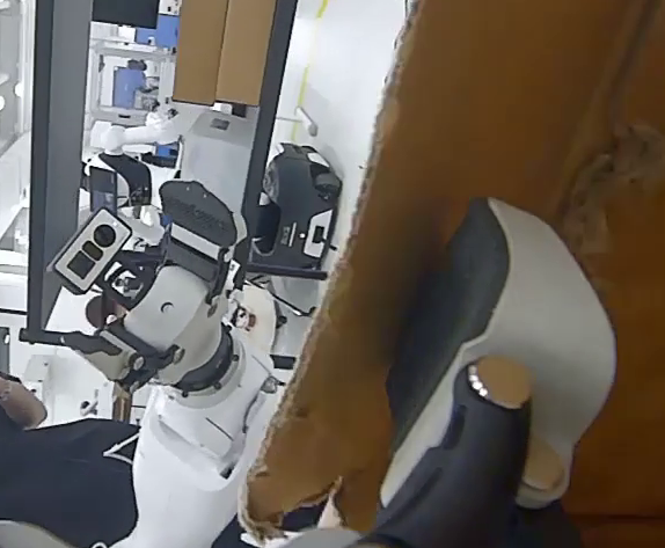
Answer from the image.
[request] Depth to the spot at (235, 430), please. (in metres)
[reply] 0.489
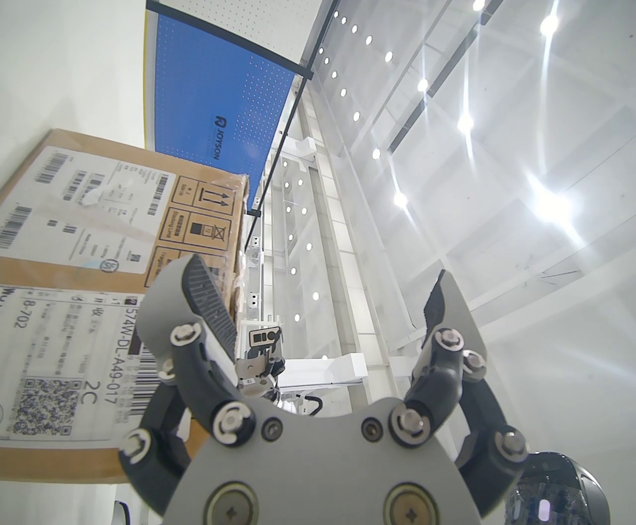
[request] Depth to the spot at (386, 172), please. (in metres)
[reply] 9.490
